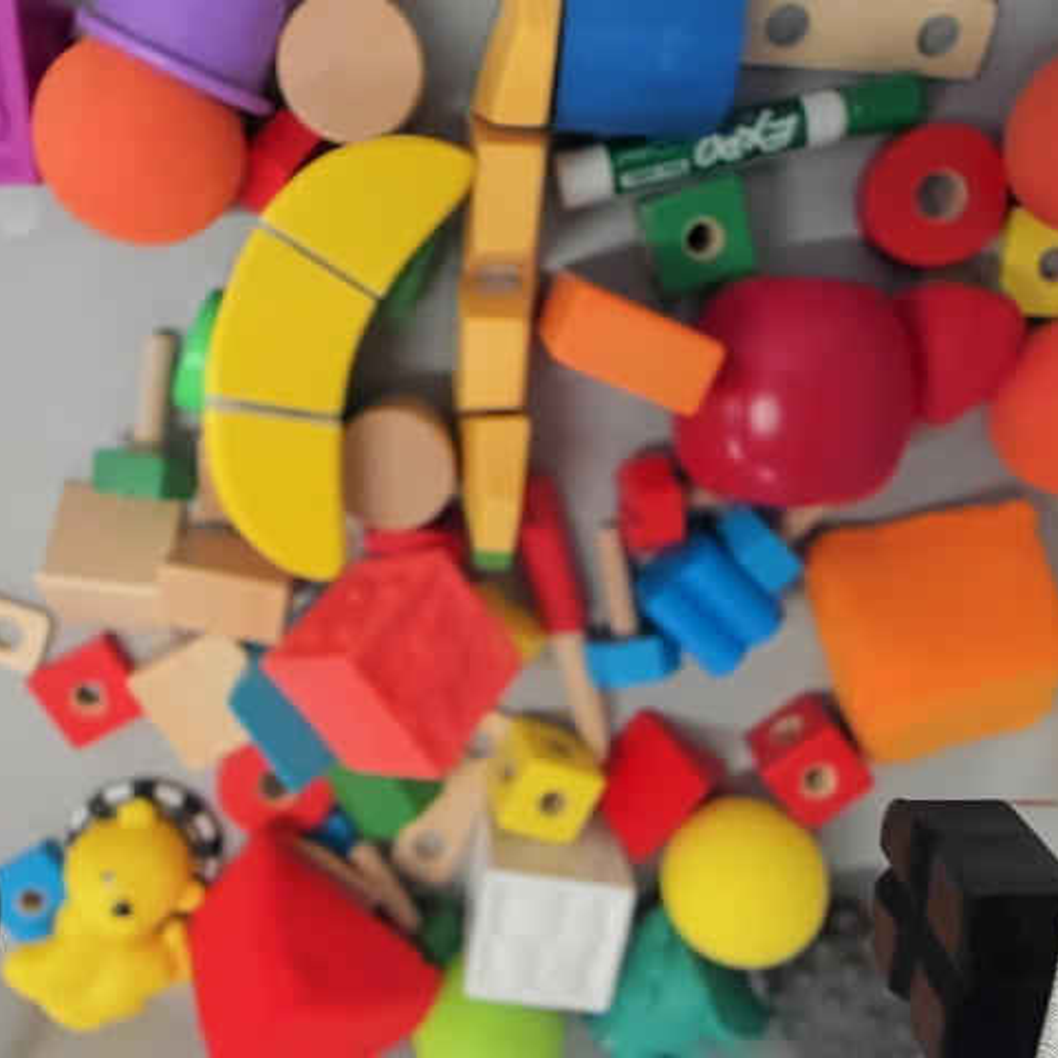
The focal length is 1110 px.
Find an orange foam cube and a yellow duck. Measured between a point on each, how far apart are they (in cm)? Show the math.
Orange foam cube: pixel (940, 624), depth ≈ 39.5 cm
Yellow duck: pixel (117, 915), depth ≈ 44.1 cm
Gap in the image plane ≈ 32.7 cm
Depth gap = 44.1 - 39.5 = 4.6 cm
Total distance = sqrt(gap in the image plane^2 + depth gap^2) = sqrt(32.7^2 + 4.6^2) = 33.0 cm
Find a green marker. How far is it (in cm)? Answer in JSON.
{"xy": [735, 139], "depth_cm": 36.4}
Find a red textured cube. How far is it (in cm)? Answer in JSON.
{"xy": [393, 657], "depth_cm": 35.6}
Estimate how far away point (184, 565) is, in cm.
38.4
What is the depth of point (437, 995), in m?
0.434
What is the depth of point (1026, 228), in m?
0.378
